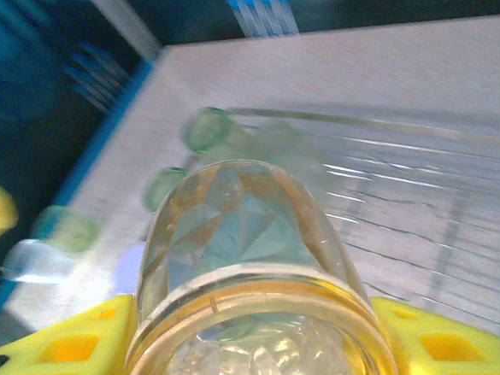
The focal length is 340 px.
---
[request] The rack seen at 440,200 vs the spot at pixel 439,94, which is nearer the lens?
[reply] rack seen at 440,200
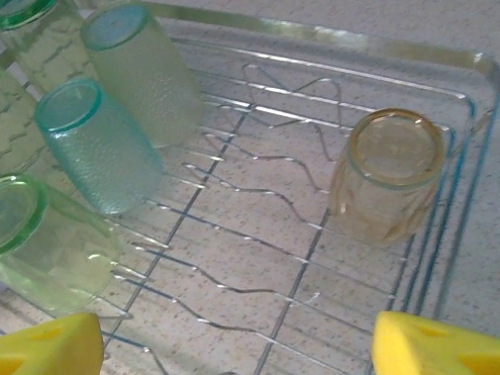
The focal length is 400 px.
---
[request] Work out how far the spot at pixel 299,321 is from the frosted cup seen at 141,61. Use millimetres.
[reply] 231
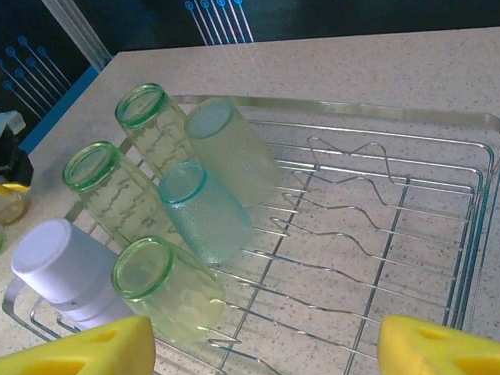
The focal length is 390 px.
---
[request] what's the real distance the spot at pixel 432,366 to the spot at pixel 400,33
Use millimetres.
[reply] 644
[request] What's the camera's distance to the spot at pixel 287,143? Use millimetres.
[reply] 546
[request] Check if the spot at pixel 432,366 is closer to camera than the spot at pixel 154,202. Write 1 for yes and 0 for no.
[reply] 1
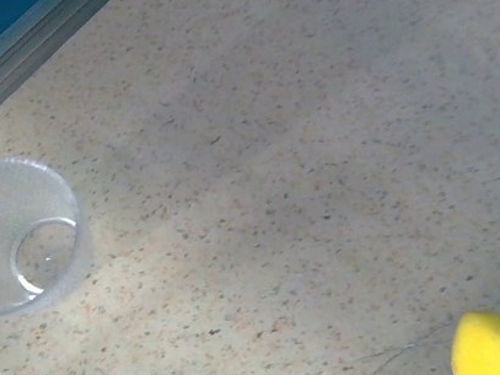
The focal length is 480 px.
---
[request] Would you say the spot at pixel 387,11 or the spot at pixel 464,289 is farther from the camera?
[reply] spot at pixel 387,11
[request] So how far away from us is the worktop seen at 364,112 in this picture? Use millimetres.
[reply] 330
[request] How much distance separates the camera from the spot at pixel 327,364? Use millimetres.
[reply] 282
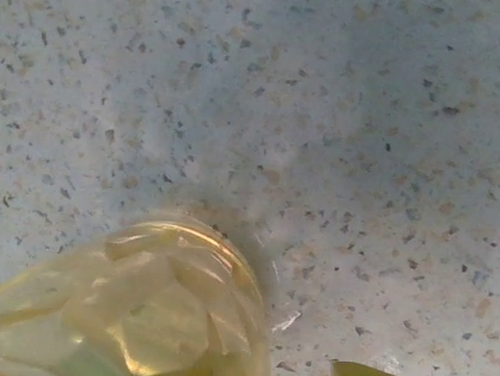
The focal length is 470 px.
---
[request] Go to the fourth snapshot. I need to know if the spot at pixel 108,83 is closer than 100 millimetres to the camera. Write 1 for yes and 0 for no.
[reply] 0
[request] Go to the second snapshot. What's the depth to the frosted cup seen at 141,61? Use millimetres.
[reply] 300
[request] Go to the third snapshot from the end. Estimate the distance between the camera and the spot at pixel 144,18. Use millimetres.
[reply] 821
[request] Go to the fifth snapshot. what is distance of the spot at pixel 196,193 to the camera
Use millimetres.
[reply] 127
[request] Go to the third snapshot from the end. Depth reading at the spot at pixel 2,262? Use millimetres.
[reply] 602
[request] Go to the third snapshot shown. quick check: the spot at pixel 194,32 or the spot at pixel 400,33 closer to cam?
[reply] spot at pixel 400,33
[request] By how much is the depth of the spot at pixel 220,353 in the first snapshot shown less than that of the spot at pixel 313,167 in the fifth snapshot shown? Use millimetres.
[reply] 42
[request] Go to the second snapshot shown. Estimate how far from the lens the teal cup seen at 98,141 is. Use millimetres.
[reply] 282
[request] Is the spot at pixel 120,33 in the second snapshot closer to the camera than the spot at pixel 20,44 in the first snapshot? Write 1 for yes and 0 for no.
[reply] 1
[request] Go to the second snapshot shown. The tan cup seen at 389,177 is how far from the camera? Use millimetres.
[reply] 235
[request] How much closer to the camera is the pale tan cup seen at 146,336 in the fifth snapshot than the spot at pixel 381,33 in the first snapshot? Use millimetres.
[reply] 450
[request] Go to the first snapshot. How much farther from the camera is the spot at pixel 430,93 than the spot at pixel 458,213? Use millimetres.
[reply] 93
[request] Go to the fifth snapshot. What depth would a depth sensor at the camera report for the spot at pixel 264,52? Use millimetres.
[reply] 113
